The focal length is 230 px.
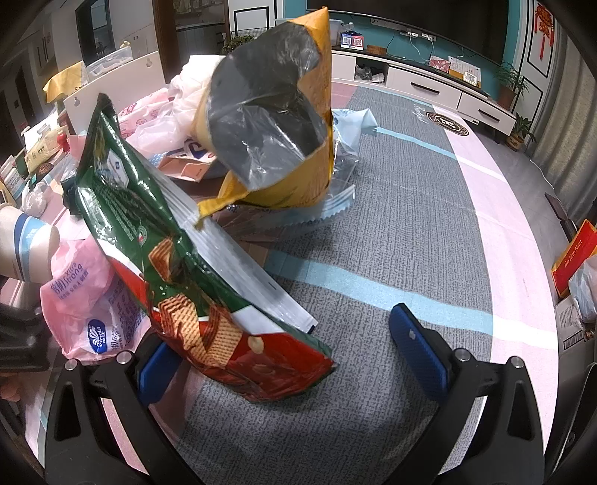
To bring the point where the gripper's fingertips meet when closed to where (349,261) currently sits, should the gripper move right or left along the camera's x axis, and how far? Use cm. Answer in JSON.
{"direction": "right", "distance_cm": 3.0}

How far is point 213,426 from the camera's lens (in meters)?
0.08

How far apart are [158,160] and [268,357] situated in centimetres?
15.6

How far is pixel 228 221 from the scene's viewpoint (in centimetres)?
14.1

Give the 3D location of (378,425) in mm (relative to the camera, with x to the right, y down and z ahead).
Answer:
(39, 86, 77)

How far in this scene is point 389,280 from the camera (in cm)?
12.4

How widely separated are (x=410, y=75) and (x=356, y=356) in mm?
1822

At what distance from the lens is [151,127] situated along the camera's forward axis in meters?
0.13

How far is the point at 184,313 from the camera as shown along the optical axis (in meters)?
0.06

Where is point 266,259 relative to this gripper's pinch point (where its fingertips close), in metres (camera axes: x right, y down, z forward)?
(-0.018, -0.027, 0.004)

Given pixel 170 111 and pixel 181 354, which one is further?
pixel 170 111

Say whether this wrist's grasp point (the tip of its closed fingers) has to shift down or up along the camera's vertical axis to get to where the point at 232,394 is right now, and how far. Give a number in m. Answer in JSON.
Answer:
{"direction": "down", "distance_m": 0.035}

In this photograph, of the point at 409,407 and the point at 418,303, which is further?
the point at 418,303

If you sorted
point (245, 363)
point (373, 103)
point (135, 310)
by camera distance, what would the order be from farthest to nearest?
1. point (373, 103)
2. point (135, 310)
3. point (245, 363)

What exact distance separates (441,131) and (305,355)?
13.68 inches

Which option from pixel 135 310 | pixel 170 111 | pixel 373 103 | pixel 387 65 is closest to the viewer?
pixel 135 310

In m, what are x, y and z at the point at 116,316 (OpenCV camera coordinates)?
(-0.091, 0.038, 0.085)

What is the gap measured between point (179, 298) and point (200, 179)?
0.11 metres

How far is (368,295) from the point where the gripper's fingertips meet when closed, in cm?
4.0

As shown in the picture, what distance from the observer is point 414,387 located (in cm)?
8.7

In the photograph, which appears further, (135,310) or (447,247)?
(447,247)

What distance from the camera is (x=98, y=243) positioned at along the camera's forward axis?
0.06 m

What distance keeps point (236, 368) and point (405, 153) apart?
0.24 metres

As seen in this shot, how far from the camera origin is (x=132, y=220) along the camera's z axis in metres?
0.06

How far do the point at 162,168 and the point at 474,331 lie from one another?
24.4 centimetres

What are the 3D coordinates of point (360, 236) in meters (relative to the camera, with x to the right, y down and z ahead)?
(0.041, -0.004, 0.143)

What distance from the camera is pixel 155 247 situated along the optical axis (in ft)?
0.20
